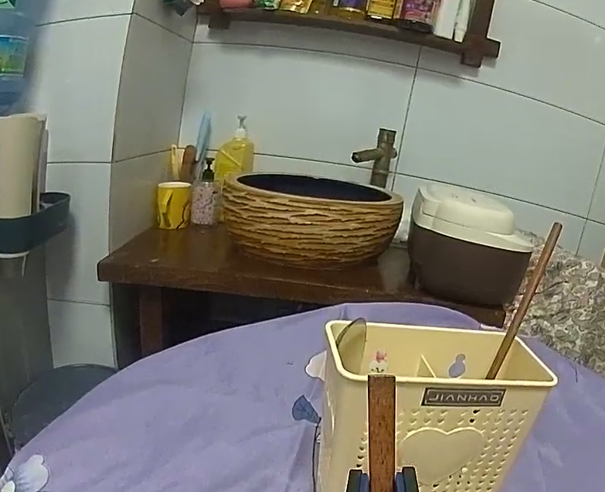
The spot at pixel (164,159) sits 1.17 metres from the camera.
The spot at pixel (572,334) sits 0.80 metres from the camera.
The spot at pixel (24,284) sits 0.84 metres from the camera.
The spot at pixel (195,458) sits 0.37 metres from the camera.
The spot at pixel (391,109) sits 1.21 metres from the camera.
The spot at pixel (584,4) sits 1.08 metres from the camera.
